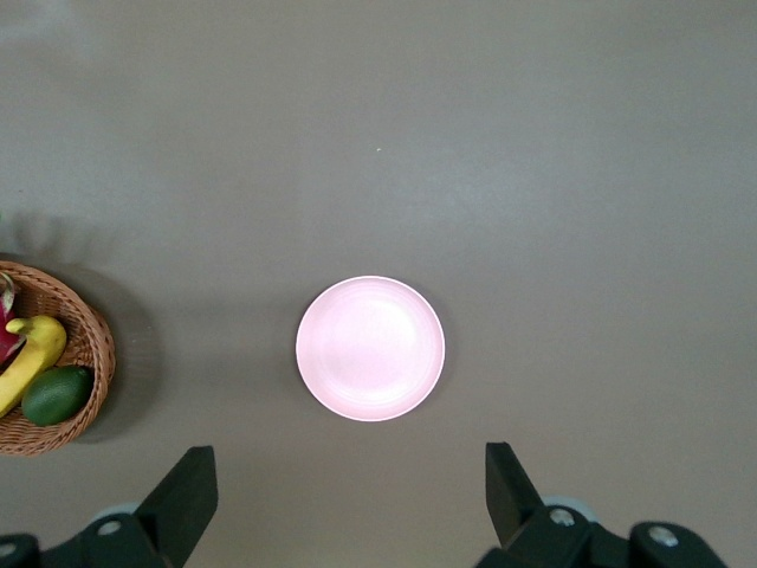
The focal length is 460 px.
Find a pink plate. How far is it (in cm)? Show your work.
Position in the image: (369, 336)
Opposite edges: (296, 348), (444, 348)
Size in the image = 444 − 296 = 148 px
Real size ≈ 19.7 cm
Depth = focal length × real size ÷ size in the image = 460 × 19.7 ÷ 148 = 61.2 cm
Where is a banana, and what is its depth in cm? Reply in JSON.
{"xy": [43, 348], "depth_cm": 57.6}
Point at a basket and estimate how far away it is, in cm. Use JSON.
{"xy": [40, 295], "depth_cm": 59.5}
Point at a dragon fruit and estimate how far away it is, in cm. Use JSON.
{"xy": [12, 342], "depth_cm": 57.4}
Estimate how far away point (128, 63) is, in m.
0.592
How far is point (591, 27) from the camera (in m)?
0.585
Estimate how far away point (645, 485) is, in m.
0.650
